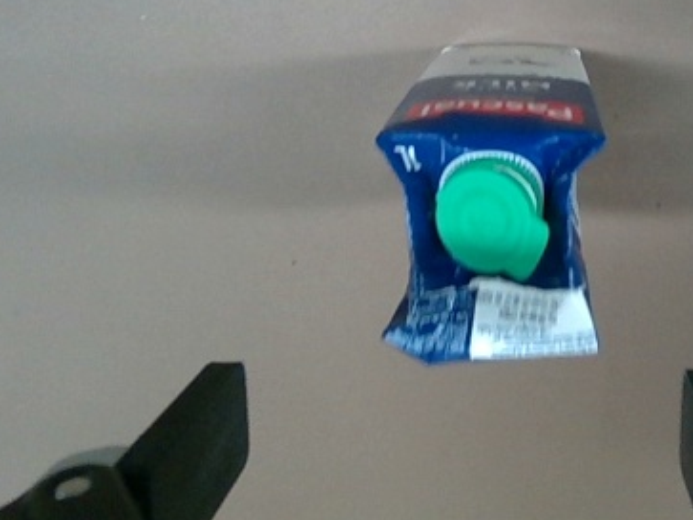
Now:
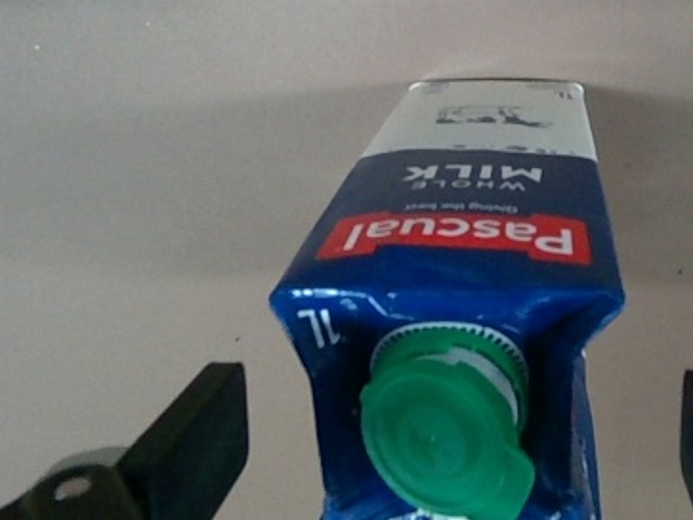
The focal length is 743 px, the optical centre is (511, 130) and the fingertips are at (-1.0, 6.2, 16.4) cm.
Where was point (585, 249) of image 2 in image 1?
[580, 117]
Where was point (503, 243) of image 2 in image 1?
[526, 112]
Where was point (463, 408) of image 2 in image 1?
[503, 197]
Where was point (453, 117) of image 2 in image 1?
[482, 61]
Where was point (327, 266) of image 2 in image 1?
[410, 124]
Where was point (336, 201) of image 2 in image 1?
[407, 98]
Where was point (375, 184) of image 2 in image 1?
[433, 89]
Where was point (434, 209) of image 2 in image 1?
[478, 97]
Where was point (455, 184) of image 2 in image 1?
[489, 88]
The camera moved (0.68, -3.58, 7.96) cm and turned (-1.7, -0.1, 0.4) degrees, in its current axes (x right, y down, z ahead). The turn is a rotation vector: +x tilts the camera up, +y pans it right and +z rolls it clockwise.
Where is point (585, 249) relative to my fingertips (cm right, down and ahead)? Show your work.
Same point in image 1: (580, 117)
Lens distortion: small
Corrected for the turn = (580, 117) rotated by (1.7, 0.1, -0.4) degrees = (581, 94)
Parallax in y = 94 - 249 = -155 px
Pixels from centre = 94 - 130 = -36 px
Depth = (focal length · move down - pixels from centre · move ahead) / parallax = (743 · (-3.58) - (-36) · 7.96) / (-155) = (-2659.94 - (-286.56)) / (-155) = -2373.38 / (-155) = 15.3 cm
Right of the camera = (x - centre x) · depth / focal length = (585 - 511) · 15.3 / 743 = 1.5 cm
Down from the camera = (y - centre y) · depth / focal length = (249 - 130) · 15.3 / 743 = 2.5 cm
Offset = (right, down, depth) - fingertips = (1.5, 2.5, 15.3) - (-1.0, 6.2, 16.4) = (2.5, -3.7, -1.1) cm
Between the fingers? no
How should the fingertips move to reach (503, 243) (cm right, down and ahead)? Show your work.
Same point in image 1: (526, 112)
Lens distortion: small
Corrected for the turn = (526, 112) rotated by (1.7, 0.1, -0.4) degrees = (527, 90)
Parallax in y = 90 - 243 = -153 px
Pixels from centre = 90 - 130 = -40 px
Depth = (focal length · move down - pixels from centre · move ahead) / parallax = (743 · (-3.58) - (-40) · 7.96) / (-153) = (-2659.94 - (-318.4)) / (-153) = -2341.54 / (-153) = 15.3 cm
Right of the camera = (x - centre x) · depth / focal length = (503 - 511) · 15.3 / 743 = -0.2 cm
Down from the camera = (y - centre y) · depth / focal length = (243 - 130) · 15.3 / 743 = 2.3 cm
Offset = (right, down, depth) - fingertips = (-0.2, 2.3, 15.3) - (-1.0, 6.2, 16.4) = (0.8, -3.9, -1.1) cm
Between the fingers? no
